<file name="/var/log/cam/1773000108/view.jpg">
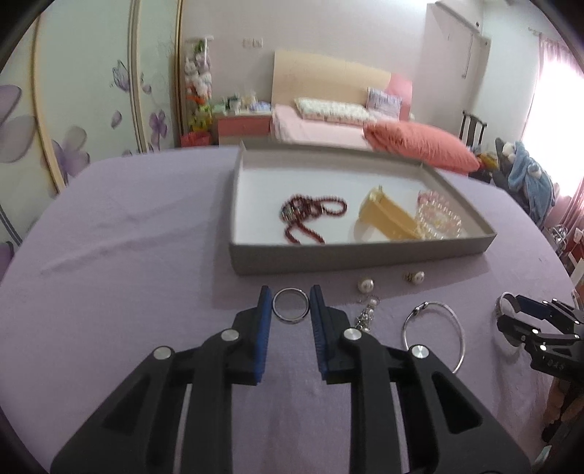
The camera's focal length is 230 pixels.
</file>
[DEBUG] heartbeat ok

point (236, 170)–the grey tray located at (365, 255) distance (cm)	17
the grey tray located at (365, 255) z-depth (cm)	18
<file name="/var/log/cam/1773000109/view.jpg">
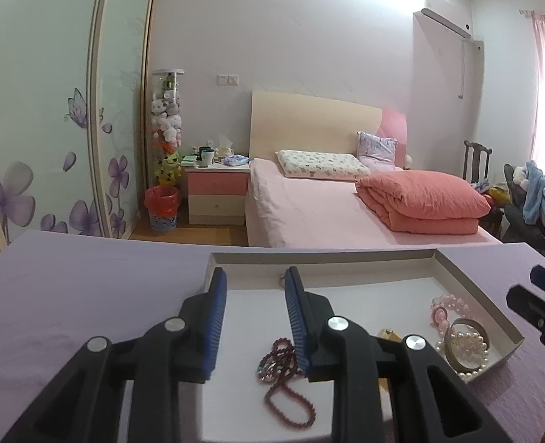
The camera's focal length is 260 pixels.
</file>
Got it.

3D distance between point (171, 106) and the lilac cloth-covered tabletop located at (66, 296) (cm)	180
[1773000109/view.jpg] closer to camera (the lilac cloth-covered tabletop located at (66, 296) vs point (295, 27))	lilac cloth-covered tabletop located at (66, 296)
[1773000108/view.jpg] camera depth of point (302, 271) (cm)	18
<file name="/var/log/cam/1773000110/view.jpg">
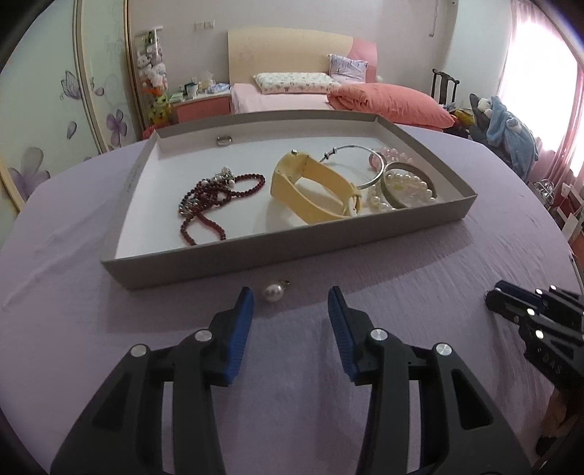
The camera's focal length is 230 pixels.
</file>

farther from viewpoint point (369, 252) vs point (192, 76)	point (192, 76)
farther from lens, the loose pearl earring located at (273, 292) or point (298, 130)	point (298, 130)
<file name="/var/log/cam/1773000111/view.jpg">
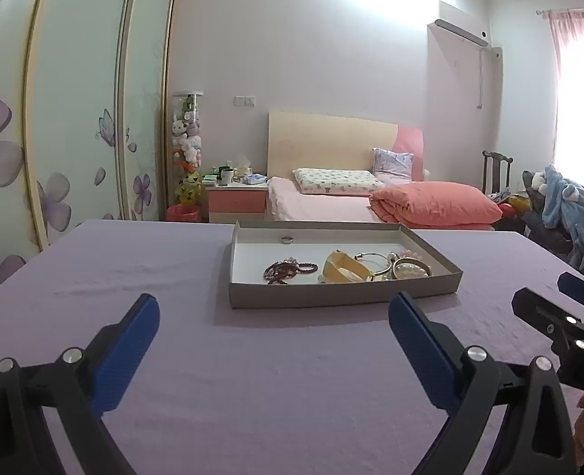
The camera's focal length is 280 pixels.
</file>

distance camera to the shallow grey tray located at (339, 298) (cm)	33
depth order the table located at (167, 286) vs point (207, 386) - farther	table located at (167, 286)
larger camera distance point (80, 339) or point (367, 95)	point (367, 95)
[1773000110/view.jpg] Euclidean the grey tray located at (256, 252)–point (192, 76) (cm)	213
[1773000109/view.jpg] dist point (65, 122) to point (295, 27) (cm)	185
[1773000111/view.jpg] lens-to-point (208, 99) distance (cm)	203
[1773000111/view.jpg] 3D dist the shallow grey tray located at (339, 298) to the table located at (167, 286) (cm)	22
